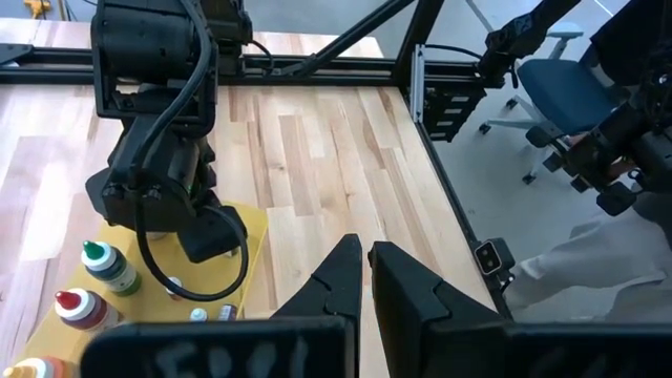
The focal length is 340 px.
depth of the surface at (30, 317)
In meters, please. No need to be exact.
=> Around 0.39 m.
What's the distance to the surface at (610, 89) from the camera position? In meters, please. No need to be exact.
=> Around 1.73 m.
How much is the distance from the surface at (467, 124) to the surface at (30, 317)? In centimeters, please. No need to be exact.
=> Around 210 cm.
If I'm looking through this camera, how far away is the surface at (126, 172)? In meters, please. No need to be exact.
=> Around 0.23 m.
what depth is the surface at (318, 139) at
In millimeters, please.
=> Around 625 mm.
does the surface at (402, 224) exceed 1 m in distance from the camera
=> No.
